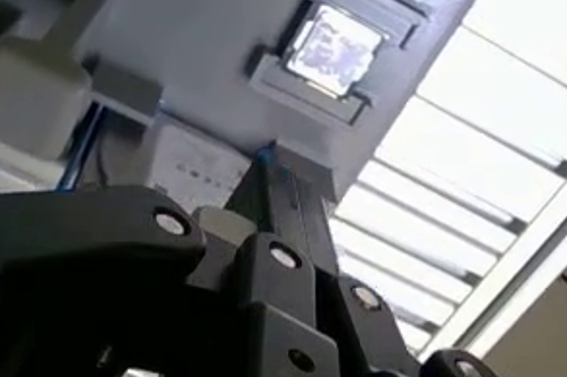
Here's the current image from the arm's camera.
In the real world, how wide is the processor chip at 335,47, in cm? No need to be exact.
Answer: 4 cm, roughly.
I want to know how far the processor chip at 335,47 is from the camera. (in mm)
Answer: Close to 339 mm.
